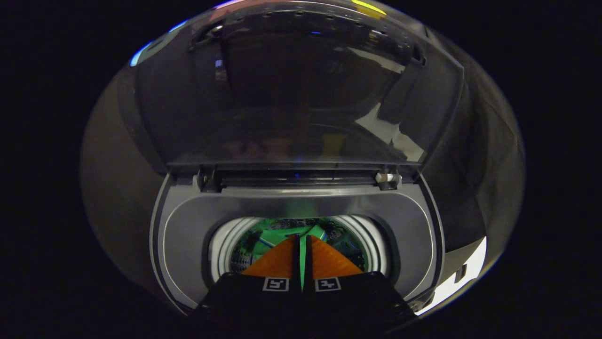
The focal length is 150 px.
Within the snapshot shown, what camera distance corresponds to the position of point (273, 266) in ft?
0.30

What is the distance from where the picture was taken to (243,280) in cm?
6.5

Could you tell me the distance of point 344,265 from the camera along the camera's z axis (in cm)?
8.9

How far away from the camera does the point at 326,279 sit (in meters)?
0.07

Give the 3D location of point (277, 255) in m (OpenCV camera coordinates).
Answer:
(-0.021, 0.074, 0.107)

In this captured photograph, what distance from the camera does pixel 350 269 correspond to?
0.08 meters

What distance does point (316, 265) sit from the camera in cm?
9.1

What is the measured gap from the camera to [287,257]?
0.10 metres

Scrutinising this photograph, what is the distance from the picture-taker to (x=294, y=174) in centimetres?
19.8

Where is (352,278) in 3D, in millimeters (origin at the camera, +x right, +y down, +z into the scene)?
(29, 70, 69)

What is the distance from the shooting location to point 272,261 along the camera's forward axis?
3.89 inches

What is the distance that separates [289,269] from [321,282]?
0.088 feet

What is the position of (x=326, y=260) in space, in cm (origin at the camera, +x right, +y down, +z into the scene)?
(1.7, 7.2, 9.9)
